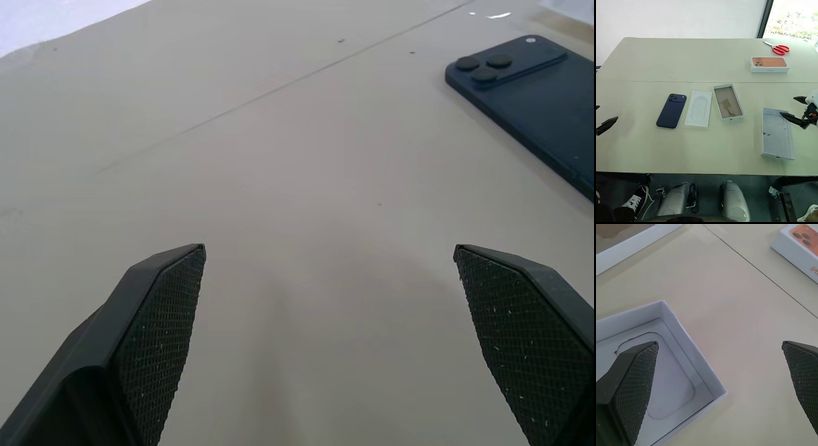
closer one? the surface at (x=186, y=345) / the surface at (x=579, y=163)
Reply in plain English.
The surface at (x=186, y=345) is closer.

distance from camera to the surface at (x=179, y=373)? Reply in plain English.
Looks like 82 millimeters.

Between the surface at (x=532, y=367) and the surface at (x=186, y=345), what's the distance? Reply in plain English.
It comes to 74 millimeters.

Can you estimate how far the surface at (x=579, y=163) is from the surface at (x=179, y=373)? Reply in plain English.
About 203 millimeters.

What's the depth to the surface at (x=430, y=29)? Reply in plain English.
305 millimeters.

